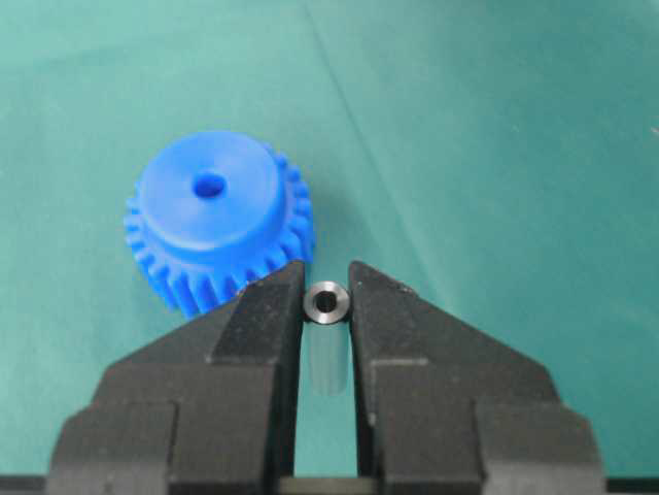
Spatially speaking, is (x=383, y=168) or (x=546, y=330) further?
(x=383, y=168)

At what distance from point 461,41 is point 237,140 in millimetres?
160

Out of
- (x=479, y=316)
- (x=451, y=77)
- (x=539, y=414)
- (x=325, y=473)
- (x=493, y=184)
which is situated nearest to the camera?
(x=539, y=414)

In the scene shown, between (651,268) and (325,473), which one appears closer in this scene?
(325,473)

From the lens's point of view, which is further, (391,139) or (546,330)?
(391,139)

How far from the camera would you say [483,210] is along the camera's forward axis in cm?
30.8

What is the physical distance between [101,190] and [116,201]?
0.038 feet

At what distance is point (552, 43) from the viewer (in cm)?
36.5

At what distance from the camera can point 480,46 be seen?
36.7 centimetres

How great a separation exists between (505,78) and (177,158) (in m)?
0.181

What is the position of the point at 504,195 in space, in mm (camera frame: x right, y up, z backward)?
(83, 29, -312)

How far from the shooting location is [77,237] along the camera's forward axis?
12.38 inches

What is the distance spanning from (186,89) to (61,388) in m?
0.173

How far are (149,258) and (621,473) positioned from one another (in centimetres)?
19.7

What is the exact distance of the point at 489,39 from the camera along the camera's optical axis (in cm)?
37.0

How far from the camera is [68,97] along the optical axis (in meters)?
0.365

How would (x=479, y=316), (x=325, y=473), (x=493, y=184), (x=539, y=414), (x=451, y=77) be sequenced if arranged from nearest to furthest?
(x=539, y=414)
(x=325, y=473)
(x=479, y=316)
(x=493, y=184)
(x=451, y=77)

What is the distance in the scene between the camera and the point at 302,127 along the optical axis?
13.53 inches

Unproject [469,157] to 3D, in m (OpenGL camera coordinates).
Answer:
(0.070, 0.049, -0.326)

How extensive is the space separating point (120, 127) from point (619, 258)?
25.2 centimetres

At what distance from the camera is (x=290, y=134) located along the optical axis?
34.1cm

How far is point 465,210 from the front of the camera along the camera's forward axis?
0.308 meters

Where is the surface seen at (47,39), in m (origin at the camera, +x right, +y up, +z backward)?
(-0.162, 0.127, -0.391)
